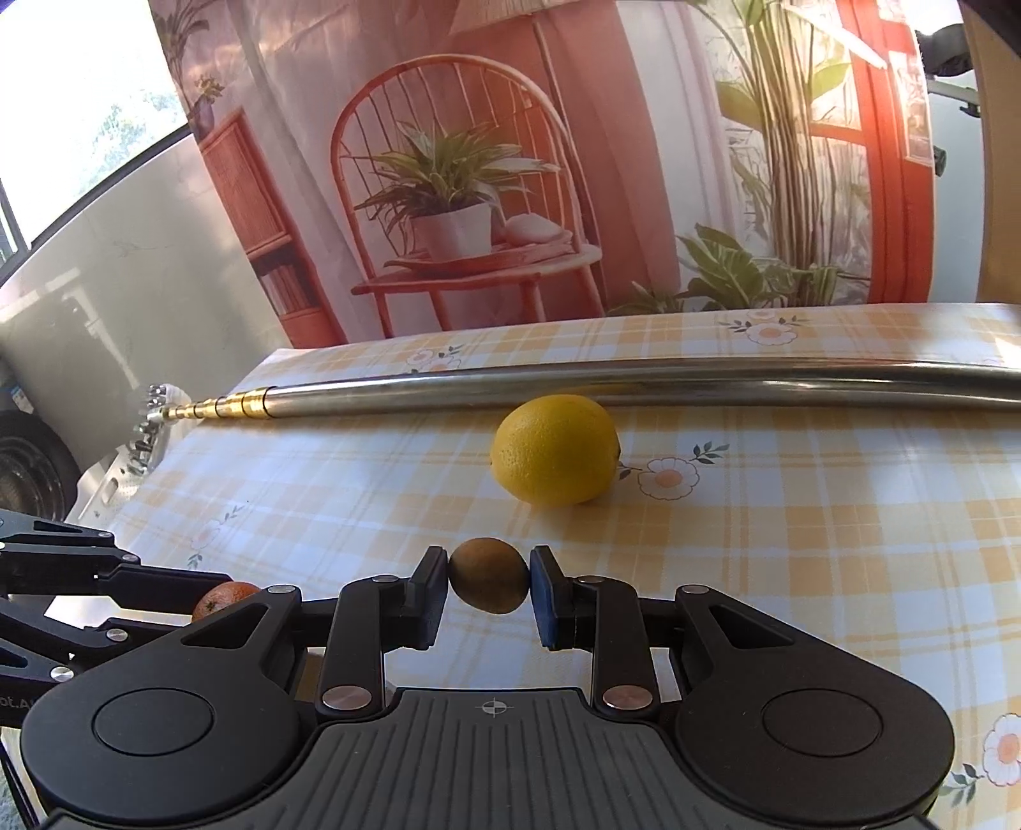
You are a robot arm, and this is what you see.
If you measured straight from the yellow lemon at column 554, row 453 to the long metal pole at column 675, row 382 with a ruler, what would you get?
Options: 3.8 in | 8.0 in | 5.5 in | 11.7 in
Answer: 3.8 in
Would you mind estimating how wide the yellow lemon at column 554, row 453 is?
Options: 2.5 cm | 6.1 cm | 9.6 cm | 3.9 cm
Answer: 6.1 cm
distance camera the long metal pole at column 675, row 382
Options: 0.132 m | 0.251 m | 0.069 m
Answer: 0.251 m
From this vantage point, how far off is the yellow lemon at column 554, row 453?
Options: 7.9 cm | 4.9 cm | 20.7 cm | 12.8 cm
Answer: 20.7 cm
